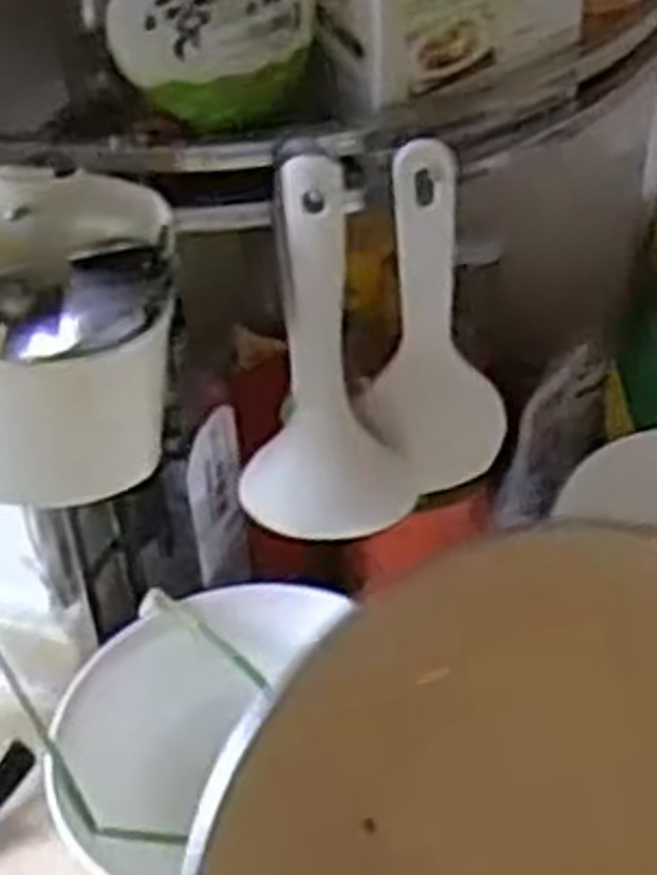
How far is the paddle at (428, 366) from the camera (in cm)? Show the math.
Opposite edges: (401, 148), (469, 485)
True span ≈ 14.2 cm
Span in the image = sqrt((469 - 401)^2 + (485 - 148)^2) = 344 px
Focal length ≈ 1340 px
Depth = focal length * true span / span in the image = 1340 * 14.2 / 344 = 55.3 cm
